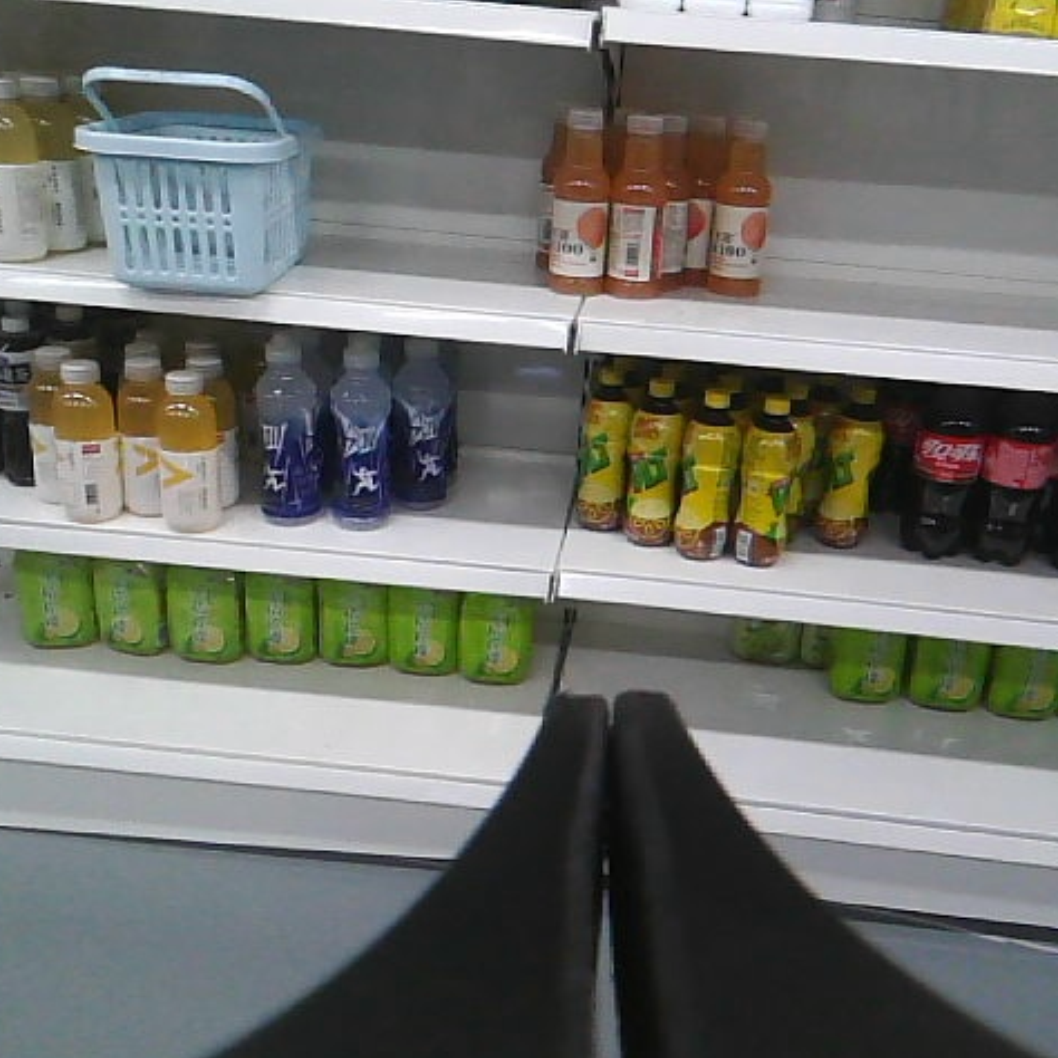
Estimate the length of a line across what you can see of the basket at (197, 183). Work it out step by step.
Real span ≈ 23.8 cm
Edge pixels: (94, 178), (310, 189)
Span in the image = √((310 - 94)² + (189 - 178)²) = 216 px
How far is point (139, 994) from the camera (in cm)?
118.7
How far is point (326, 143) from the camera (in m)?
1.448
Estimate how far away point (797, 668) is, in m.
1.585
